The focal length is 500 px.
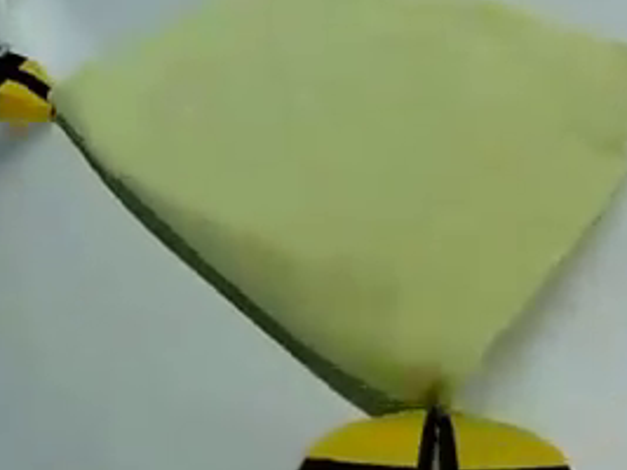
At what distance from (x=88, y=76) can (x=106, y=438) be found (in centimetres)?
29.7

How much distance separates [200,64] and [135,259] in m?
0.16

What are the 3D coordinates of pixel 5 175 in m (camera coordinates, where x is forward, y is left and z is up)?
(0.305, 0.224, 0.034)

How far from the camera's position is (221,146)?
238mm

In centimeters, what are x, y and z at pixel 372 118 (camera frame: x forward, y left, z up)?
(21.8, -2.6, 5.2)

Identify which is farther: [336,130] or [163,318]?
[336,130]

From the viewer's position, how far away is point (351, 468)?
0.290ft

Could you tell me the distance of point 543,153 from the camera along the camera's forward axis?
0.558 ft

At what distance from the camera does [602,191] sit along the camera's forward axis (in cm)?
15.5

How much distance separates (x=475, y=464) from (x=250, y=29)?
31.1 cm

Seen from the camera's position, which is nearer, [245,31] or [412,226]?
[412,226]

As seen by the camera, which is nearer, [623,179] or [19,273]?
[623,179]

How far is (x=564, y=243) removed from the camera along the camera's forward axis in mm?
147

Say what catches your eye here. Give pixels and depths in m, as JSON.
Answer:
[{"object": "garment", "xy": [372, 153], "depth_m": 0.203}]

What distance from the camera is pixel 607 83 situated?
190 millimetres

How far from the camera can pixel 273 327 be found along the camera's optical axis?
164 millimetres

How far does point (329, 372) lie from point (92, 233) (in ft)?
0.47

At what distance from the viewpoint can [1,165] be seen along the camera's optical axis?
1.043 feet
